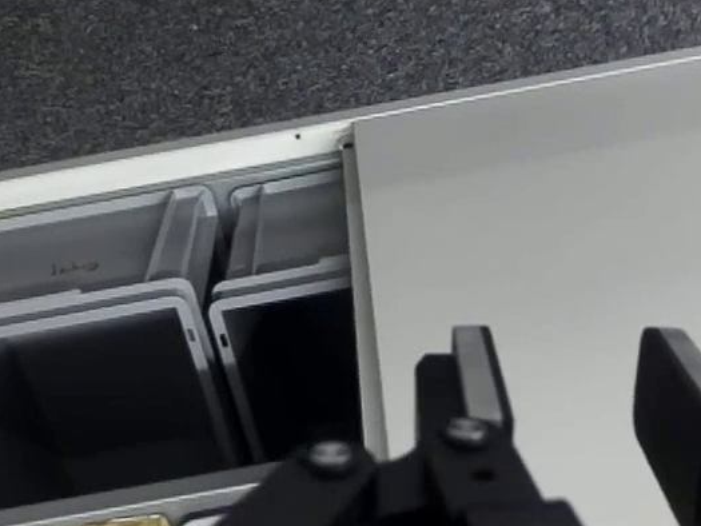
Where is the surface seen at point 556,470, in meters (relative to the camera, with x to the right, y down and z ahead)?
(0.151, 0.152, 0.661)

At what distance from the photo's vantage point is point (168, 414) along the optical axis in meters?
1.347

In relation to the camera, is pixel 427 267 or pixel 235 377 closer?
pixel 427 267

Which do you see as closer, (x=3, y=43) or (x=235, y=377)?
(x=235, y=377)

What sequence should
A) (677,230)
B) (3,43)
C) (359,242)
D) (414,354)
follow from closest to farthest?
1. (414,354)
2. (677,230)
3. (359,242)
4. (3,43)

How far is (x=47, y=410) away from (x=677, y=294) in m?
1.026

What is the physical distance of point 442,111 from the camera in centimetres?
132.8

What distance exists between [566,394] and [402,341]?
0.170 meters

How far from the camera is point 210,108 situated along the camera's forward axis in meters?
1.384

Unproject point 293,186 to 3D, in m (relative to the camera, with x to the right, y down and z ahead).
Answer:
(-0.082, -0.112, 1.347)

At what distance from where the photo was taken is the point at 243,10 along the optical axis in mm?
1315

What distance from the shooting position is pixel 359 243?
1033 mm

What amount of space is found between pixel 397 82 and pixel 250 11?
9.34 inches

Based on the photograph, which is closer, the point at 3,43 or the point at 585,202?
the point at 585,202

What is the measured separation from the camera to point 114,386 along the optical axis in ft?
4.488

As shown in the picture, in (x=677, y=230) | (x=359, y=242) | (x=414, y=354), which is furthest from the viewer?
(x=359, y=242)

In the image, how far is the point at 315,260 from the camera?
1128mm

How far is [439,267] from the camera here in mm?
943

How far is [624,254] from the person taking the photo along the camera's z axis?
2.972 feet

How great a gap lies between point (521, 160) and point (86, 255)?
58.6 cm

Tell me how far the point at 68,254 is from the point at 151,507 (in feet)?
1.808

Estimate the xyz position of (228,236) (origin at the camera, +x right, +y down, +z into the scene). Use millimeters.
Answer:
(-172, -37, 1315)

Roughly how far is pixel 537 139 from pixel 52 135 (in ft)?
2.369
